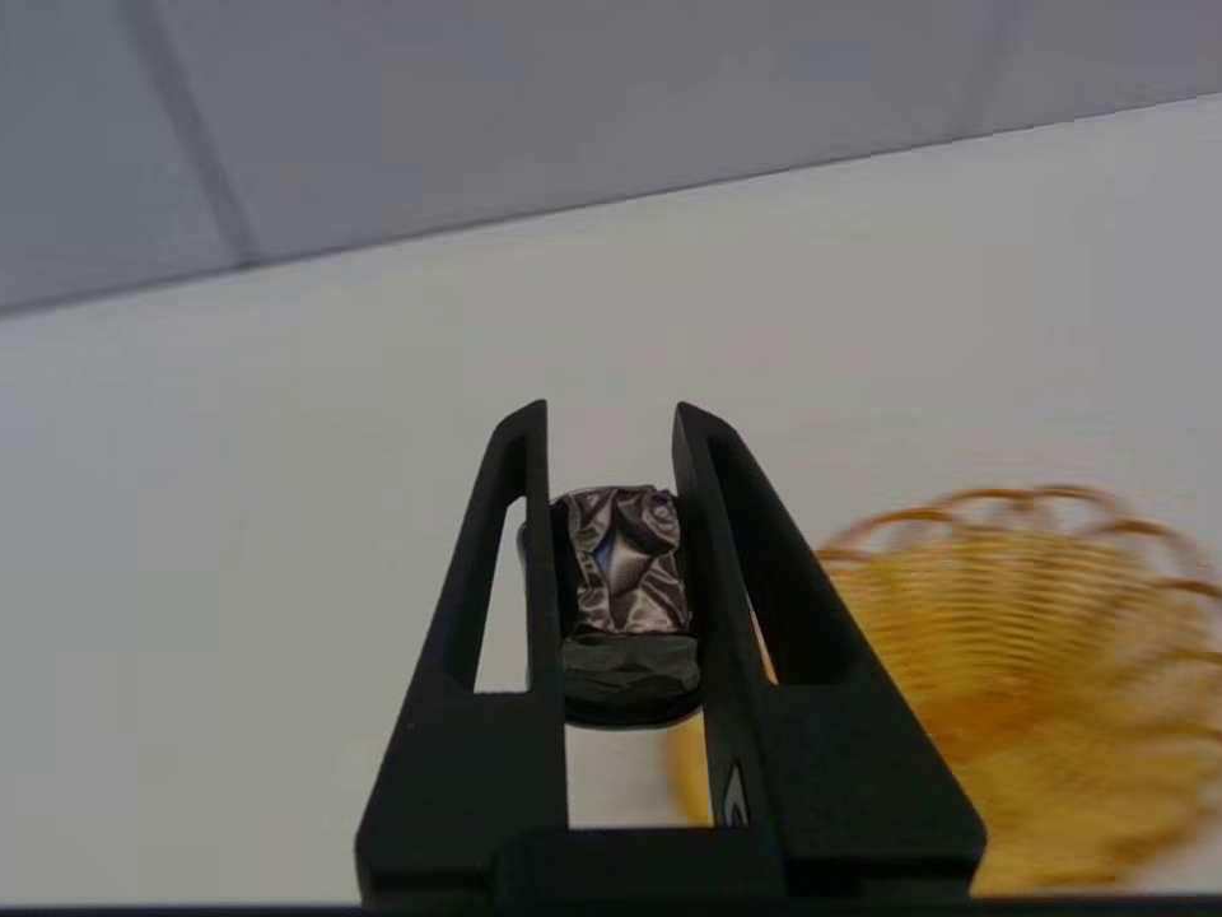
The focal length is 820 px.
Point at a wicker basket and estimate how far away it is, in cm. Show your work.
Pixel: (1068, 645)
Edges: (991, 490), (1162, 853)
Apparent size = sqrt((1162 - 991)**2 + (853 - 490)**2) = 401 px
Physical size ~ 11.7 cm
Distance = focal length * physical size / apparent size = 820 * 11.7 / 401 = 23.9 cm
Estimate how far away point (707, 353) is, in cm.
39.6
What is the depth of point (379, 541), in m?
0.34
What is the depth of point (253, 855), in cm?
27.4
